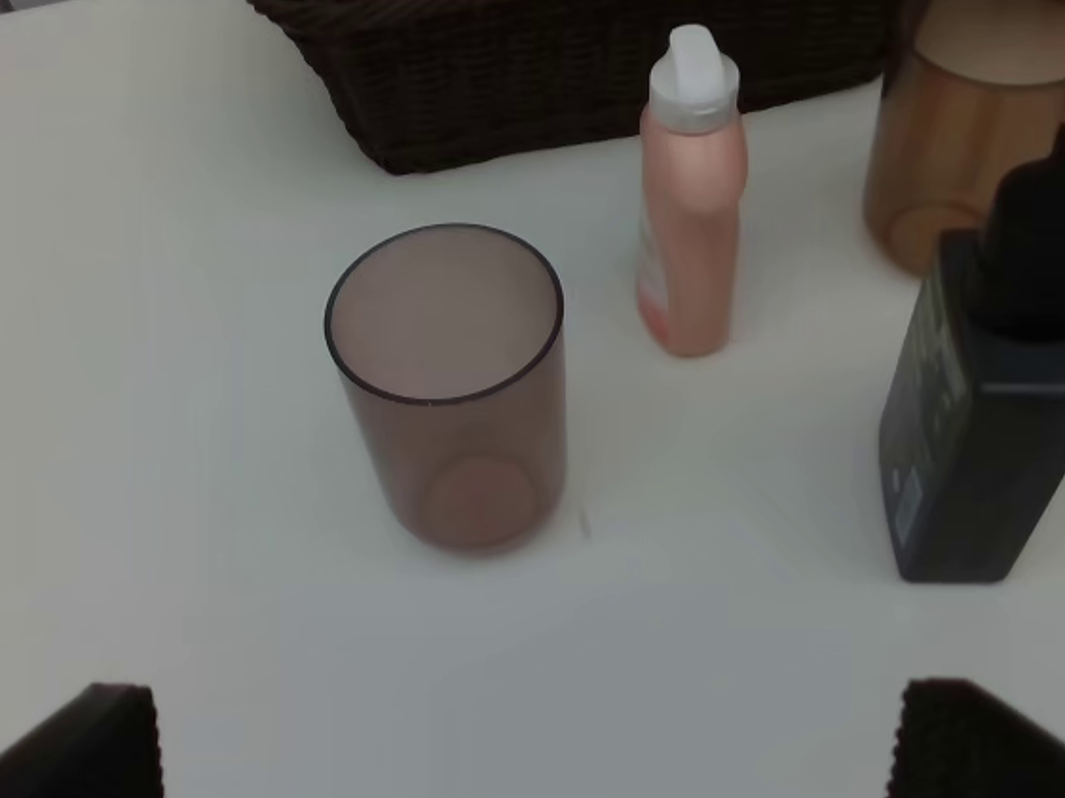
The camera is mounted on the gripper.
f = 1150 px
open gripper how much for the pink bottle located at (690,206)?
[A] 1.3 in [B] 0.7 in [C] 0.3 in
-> A
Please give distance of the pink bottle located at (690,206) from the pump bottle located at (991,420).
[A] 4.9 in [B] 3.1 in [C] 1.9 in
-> A
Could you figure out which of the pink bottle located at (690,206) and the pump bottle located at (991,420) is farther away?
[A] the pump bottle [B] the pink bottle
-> B
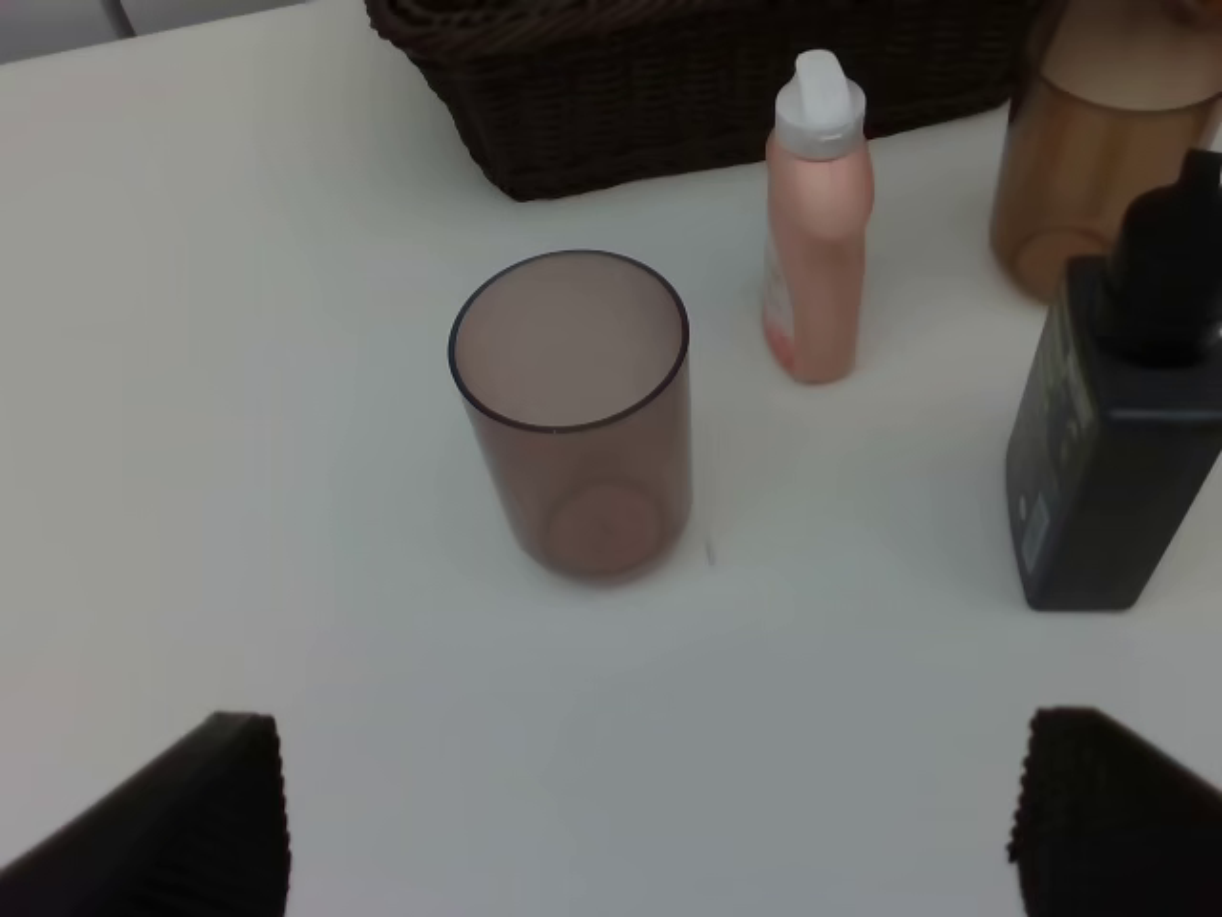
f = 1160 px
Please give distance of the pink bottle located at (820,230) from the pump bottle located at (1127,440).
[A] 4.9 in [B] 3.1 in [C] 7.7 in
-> A
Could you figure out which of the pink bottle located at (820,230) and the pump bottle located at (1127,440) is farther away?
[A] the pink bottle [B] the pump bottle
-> A
